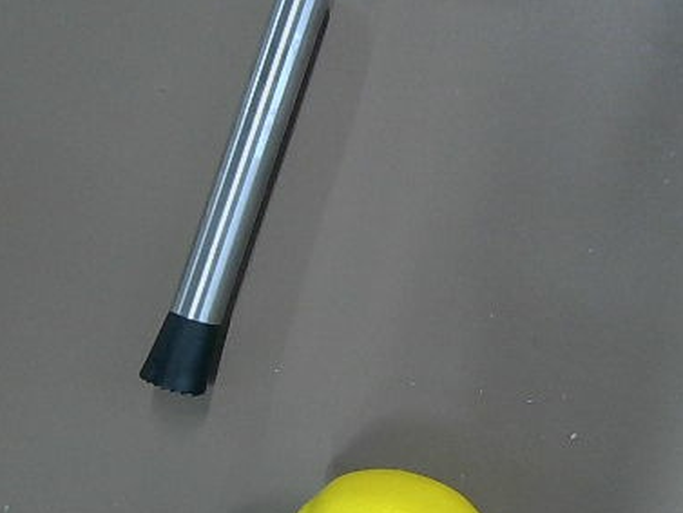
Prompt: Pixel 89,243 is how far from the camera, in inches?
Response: ~18.0 inches

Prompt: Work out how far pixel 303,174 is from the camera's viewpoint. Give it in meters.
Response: ~0.418 meters

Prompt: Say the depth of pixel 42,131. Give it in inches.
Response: ~18.6 inches

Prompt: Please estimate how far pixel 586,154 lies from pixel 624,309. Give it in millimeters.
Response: ~71 millimeters

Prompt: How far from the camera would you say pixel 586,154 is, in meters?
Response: ~0.370 meters

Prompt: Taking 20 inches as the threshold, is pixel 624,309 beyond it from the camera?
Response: no

